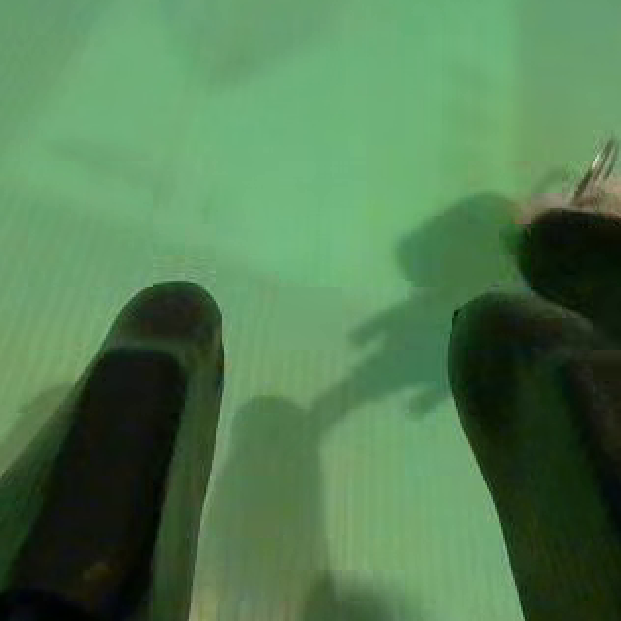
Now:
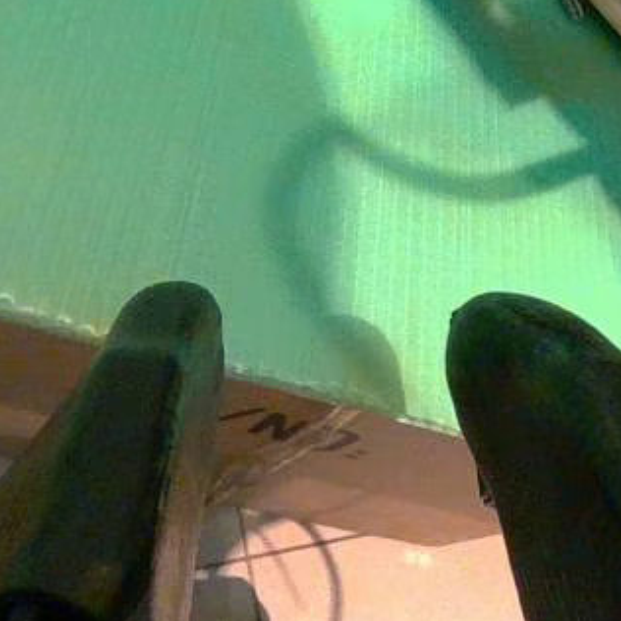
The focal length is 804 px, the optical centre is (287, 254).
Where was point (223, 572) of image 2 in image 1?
out of view
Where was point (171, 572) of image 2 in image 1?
on the gripper
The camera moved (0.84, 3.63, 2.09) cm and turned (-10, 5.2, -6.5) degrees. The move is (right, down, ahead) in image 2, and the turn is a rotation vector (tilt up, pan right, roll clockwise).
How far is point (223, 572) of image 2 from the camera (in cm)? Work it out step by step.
Match in image 1: out of view, so can't triangulate
Depth ≈ 65.0 cm
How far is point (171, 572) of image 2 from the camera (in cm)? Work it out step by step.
Match in image 1: it moves with the camera, so can't triangulate
Depth ≈ 6.8 cm
